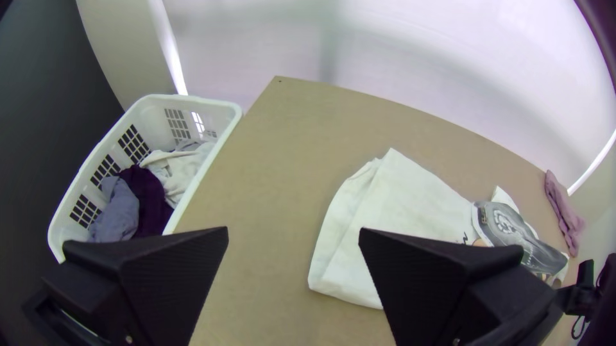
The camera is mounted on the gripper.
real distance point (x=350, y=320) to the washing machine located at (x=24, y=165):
Washing machine not found.
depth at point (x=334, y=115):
46.2 centimeters.
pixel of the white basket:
(x=231, y=110)
